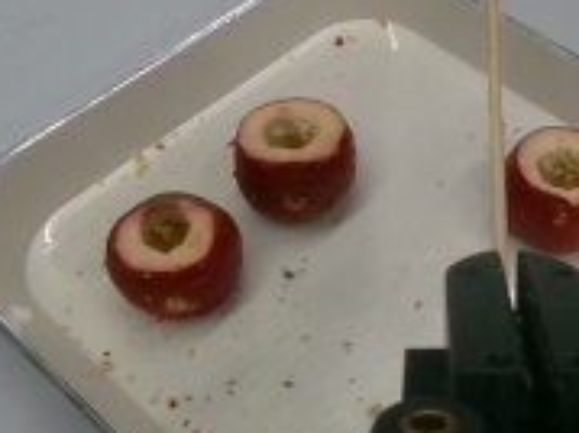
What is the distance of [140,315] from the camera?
17.4cm

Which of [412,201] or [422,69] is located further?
[422,69]

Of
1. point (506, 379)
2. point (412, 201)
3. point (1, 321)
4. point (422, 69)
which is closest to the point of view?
point (506, 379)

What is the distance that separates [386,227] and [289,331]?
0.122ft

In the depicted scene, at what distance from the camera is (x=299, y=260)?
177mm

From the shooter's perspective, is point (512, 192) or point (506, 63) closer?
point (512, 192)

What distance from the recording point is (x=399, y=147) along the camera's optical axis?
19.6 centimetres

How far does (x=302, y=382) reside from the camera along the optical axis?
15.8 centimetres

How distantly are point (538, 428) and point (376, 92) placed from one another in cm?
14.9

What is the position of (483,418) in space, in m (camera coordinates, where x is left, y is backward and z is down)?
(-0.021, -0.072, 0.022)

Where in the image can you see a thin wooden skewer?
[496,95]

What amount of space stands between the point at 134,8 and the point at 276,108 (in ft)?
0.288

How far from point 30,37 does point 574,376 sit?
8.50 inches

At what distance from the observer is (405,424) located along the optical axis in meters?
0.067

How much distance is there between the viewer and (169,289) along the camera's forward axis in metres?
0.160

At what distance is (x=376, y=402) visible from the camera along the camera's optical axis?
153 mm

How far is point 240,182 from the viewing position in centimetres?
17.7

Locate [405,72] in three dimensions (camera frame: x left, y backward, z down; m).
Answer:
(-0.036, -0.214, -0.044)
